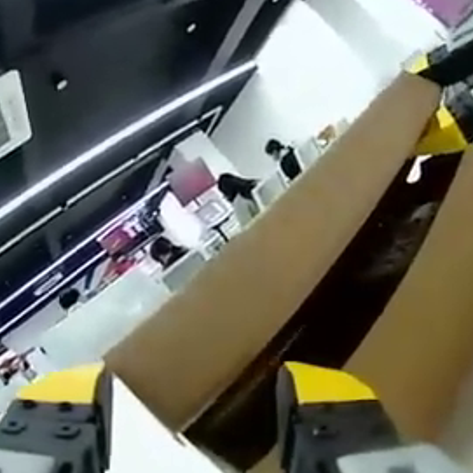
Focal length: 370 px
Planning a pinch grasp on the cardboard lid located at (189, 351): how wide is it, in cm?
3.5 cm.

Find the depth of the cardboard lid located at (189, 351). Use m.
0.123 m.

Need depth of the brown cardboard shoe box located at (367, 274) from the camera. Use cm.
19.4 cm.

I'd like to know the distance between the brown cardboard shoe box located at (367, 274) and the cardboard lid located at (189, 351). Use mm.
127 mm.

